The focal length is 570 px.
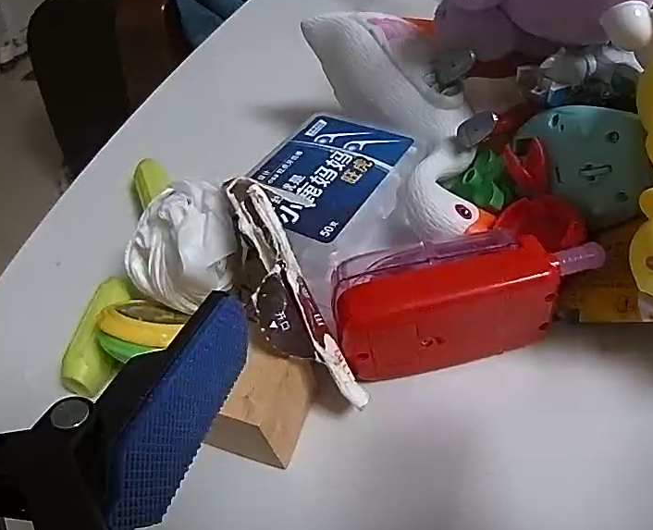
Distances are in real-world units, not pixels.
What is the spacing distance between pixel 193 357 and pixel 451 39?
18.2 cm

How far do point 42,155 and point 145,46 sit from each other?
874 millimetres

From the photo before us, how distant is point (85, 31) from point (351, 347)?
42.96 inches

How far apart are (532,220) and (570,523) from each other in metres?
0.12

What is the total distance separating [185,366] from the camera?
0.10 meters

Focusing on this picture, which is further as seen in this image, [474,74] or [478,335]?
[474,74]

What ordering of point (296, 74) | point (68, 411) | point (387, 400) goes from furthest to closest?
point (296, 74)
point (387, 400)
point (68, 411)

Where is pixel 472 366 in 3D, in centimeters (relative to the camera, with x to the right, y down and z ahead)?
(5.0, 3.7, 19.7)

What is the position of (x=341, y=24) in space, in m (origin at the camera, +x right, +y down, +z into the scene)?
(0.004, -0.111, 0.251)

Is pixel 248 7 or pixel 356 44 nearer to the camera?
pixel 356 44

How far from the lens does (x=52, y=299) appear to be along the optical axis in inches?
9.52

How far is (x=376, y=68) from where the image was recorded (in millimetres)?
245

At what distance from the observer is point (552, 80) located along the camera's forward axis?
0.21m

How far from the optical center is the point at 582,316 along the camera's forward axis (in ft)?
0.64

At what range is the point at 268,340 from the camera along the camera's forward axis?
17.4cm

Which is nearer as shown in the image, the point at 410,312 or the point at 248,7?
the point at 410,312

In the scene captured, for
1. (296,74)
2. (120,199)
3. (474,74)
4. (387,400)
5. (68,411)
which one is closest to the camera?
(68,411)

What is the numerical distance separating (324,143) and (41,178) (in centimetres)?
157.8

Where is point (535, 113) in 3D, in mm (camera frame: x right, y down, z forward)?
(87, -63, 220)

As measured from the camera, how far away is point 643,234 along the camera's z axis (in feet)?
0.49

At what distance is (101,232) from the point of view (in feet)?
0.89

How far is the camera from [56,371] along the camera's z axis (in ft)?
0.70

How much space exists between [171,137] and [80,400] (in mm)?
264
